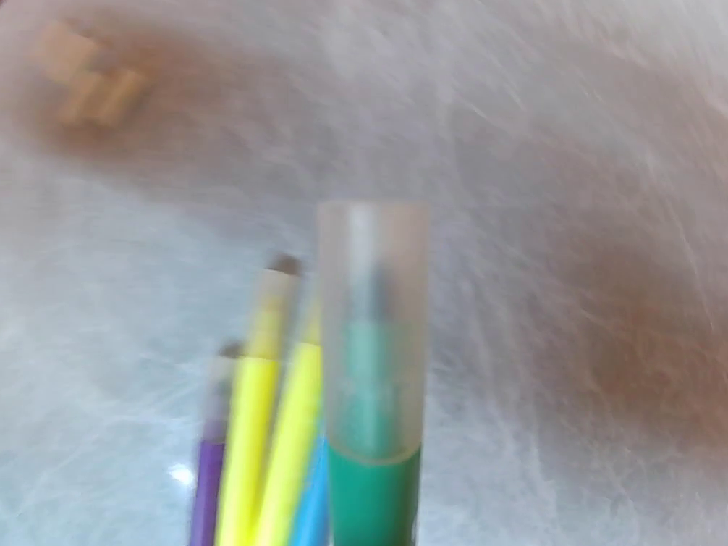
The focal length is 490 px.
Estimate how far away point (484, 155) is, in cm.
19.2
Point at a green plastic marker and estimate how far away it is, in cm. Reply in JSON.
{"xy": [373, 444], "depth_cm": 6.6}
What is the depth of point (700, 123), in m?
0.173
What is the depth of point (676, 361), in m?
0.172
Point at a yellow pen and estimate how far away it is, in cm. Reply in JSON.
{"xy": [299, 405], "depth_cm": 18.7}
